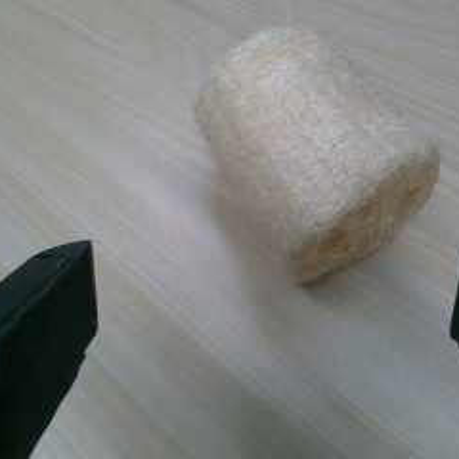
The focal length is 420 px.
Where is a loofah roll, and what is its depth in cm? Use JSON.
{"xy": [316, 186], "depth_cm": 11.6}
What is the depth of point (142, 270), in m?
0.162
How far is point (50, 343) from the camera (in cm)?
7.0
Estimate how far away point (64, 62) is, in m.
0.231
